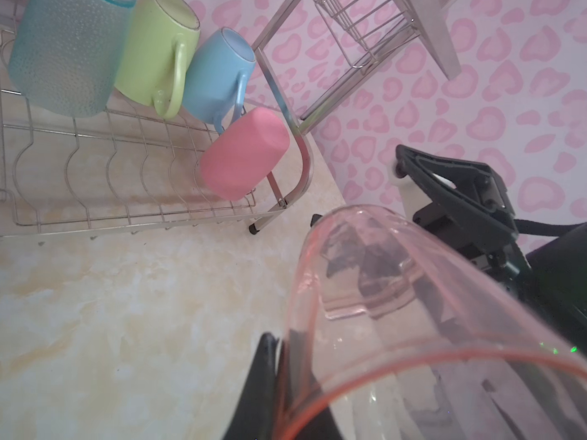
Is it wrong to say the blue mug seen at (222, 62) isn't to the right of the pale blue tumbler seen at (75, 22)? yes
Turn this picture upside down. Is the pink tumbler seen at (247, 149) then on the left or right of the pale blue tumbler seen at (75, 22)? left
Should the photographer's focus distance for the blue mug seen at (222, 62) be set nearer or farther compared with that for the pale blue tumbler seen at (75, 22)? farther
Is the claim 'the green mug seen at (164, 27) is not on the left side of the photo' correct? no
